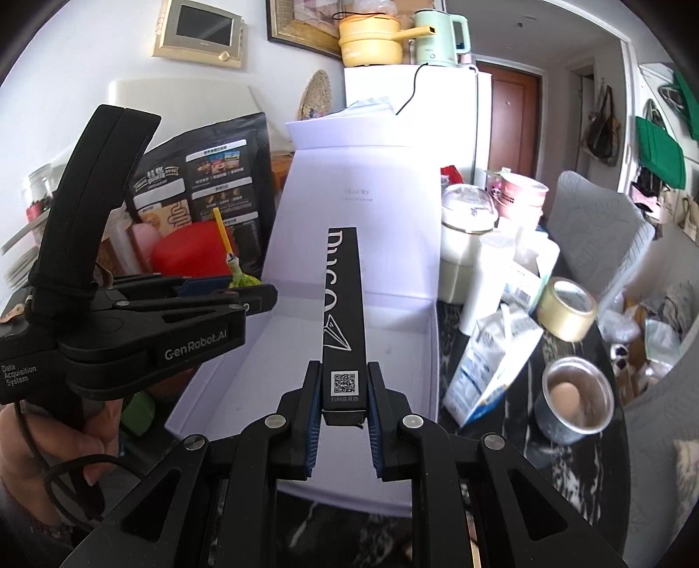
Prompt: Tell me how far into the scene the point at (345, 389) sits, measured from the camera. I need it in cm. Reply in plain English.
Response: 10.2 cm from the camera.

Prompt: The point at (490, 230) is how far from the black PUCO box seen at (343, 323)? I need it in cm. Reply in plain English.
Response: Around 27.7 cm.

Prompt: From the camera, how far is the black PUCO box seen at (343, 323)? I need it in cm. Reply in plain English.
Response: Roughly 12.2 cm from the viewpoint.

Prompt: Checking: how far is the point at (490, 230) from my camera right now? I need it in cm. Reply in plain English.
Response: The depth is 30.0 cm.

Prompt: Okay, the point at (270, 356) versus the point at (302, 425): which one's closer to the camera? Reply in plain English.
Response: The point at (302, 425) is closer to the camera.

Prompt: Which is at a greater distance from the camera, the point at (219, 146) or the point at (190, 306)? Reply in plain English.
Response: My answer is the point at (219, 146).

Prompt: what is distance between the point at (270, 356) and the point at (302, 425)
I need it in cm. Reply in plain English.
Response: 25.0 cm

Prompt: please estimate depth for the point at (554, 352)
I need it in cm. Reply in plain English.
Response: About 28.5 cm from the camera.

